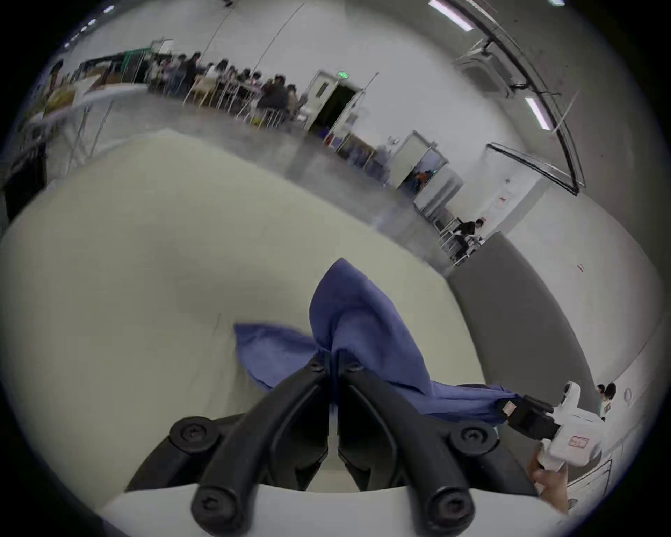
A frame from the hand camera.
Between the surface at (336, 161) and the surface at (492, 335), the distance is 4.95 m.
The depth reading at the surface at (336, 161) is 4.57 m.
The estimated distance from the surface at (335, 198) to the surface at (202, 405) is 2.63 m.
